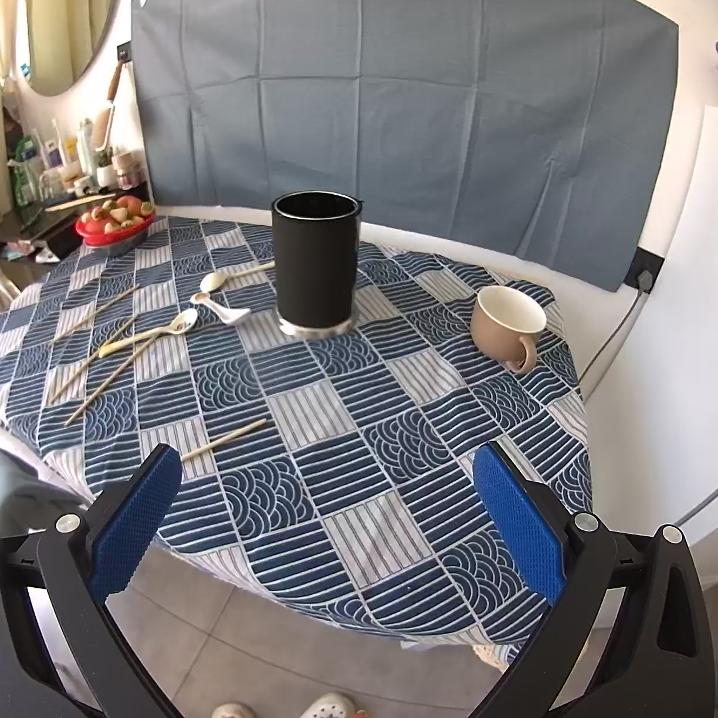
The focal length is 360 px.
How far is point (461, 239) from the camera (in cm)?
66.5
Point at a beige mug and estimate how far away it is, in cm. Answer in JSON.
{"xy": [501, 340], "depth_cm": 40.0}
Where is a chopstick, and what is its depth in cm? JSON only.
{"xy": [129, 322], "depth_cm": 48.7}
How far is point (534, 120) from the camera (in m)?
0.455
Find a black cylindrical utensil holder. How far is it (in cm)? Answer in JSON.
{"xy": [315, 226], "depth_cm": 37.1}
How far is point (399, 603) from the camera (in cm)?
22.9
